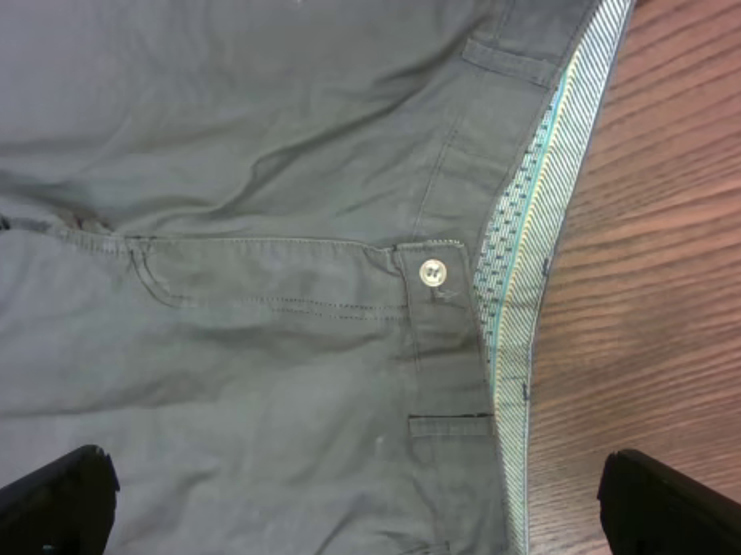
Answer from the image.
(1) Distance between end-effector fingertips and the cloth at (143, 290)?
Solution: 0.29m.
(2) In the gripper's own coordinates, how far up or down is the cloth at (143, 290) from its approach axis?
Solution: 0.07m down.
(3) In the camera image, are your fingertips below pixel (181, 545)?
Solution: No.
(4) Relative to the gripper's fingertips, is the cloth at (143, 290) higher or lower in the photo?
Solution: Higher.
